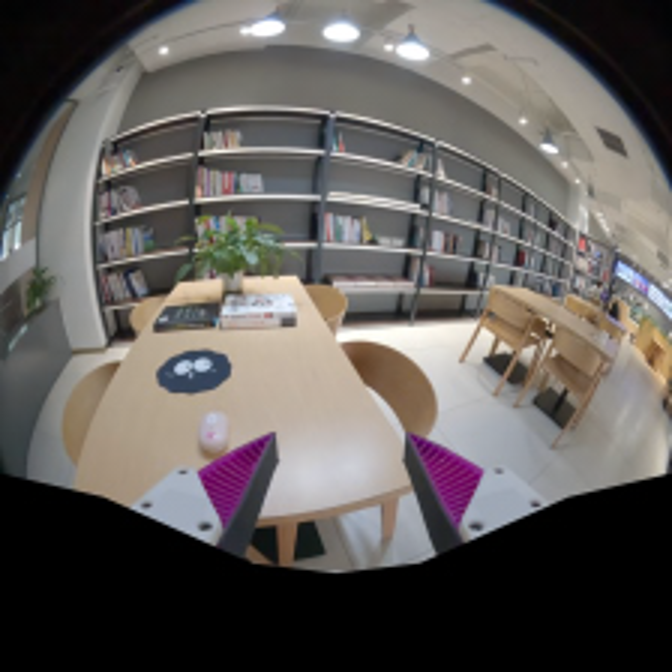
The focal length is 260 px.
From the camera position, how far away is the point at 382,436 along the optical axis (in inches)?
20.29

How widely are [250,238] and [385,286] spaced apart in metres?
1.848

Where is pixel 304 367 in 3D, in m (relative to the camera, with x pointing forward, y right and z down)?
(0.711, -0.088, 0.088)

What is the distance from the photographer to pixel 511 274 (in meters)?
3.449

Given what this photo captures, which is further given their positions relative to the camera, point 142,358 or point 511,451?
point 511,451

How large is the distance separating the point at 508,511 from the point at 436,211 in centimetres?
289.3

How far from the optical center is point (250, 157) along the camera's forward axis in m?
1.883

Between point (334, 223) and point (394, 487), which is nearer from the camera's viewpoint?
point (394, 487)

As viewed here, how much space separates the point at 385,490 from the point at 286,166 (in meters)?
2.540

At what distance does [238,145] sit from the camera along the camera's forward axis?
1.689 meters

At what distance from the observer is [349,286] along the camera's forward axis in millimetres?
2486

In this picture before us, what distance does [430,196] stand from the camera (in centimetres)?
225.9

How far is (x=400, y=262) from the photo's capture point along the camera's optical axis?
293.7 centimetres

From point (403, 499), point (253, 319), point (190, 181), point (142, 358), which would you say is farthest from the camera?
point (190, 181)

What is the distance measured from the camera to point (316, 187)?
2212mm

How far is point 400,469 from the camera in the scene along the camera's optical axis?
17.34 inches

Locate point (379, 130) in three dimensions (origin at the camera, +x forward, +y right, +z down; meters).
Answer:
(1.997, 0.428, -2.046)

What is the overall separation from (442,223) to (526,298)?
4.751 ft

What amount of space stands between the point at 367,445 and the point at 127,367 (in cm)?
70.5

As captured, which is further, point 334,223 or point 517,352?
point 334,223

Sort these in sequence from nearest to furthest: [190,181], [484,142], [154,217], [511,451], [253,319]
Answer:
[253,319] < [511,451] < [190,181] < [154,217] < [484,142]

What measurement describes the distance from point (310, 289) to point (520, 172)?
391.1 centimetres

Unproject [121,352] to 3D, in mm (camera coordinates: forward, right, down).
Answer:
(1911, -2114, 171)
